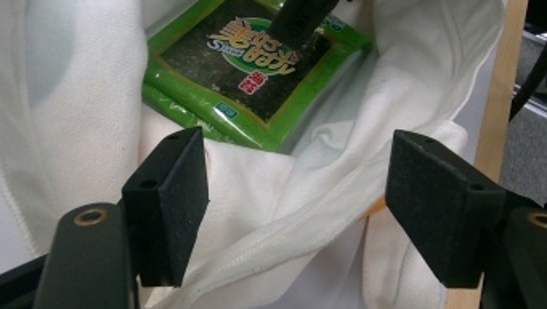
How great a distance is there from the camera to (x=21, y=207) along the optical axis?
0.087 meters

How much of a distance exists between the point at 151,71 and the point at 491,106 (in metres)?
0.266

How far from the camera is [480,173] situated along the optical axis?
0.080 meters

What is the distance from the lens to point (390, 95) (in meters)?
0.197

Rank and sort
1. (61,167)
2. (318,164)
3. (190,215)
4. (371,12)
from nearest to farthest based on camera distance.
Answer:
(190,215) → (61,167) → (318,164) → (371,12)

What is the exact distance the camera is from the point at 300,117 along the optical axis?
8.29 inches

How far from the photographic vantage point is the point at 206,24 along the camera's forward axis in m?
0.233

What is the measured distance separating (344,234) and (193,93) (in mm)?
121

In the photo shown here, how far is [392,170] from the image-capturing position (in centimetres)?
10.6

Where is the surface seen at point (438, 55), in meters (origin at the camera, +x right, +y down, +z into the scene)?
(0.099, -0.060, 0.210)

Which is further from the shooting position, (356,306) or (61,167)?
(356,306)

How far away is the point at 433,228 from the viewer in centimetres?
8.5

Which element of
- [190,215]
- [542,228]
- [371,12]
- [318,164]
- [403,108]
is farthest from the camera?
[371,12]

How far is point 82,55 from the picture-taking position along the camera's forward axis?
0.129 m

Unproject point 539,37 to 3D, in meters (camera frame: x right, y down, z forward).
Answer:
(1.057, -0.465, 1.381)

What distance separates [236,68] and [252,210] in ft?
0.340

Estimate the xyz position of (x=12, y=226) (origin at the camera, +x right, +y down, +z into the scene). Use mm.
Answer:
(-132, 37, 174)

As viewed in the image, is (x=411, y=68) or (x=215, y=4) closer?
(x=411, y=68)

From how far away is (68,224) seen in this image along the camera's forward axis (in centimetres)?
7.0

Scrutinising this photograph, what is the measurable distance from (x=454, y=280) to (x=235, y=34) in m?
0.201

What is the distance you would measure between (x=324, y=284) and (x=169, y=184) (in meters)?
0.138

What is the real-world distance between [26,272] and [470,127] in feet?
0.944

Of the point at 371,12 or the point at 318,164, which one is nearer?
the point at 318,164
